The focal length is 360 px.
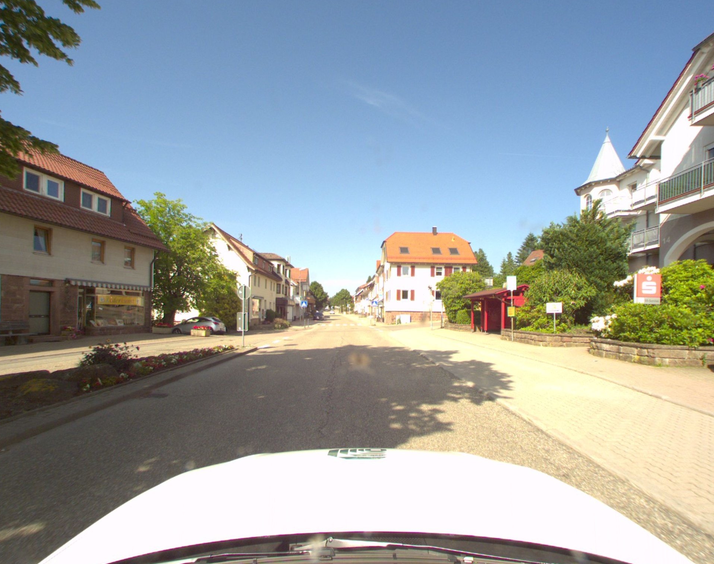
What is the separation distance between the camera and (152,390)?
278 inches

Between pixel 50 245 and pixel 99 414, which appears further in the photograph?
pixel 50 245

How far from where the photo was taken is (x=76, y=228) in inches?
689

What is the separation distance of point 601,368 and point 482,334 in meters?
13.1

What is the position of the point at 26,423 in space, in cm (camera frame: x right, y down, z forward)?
(-429, 181, 448)

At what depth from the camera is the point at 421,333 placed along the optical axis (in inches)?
978

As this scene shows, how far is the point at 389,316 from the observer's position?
4571 cm

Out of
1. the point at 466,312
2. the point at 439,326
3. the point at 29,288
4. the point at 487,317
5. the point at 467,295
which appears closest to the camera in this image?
the point at 29,288

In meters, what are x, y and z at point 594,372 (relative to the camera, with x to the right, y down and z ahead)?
(5.82, 2.20, 8.75)

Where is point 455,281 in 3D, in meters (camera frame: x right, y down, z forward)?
(7.74, 0.01, 28.63)

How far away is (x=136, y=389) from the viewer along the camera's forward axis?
6.70 metres

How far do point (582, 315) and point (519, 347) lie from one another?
539 centimetres

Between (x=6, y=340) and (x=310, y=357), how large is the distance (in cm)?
1321

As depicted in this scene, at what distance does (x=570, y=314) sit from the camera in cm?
1564

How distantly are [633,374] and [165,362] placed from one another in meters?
11.6

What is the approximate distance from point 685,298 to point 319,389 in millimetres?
11153

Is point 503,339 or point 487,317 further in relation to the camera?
point 487,317

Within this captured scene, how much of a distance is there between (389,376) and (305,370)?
2.41m

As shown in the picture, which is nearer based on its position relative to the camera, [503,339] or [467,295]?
[503,339]

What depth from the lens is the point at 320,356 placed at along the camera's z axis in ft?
41.3

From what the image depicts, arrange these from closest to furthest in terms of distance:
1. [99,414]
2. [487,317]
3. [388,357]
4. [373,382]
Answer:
[99,414] → [373,382] → [388,357] → [487,317]

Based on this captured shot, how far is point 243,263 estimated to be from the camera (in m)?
36.9

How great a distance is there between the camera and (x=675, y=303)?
36.1 ft
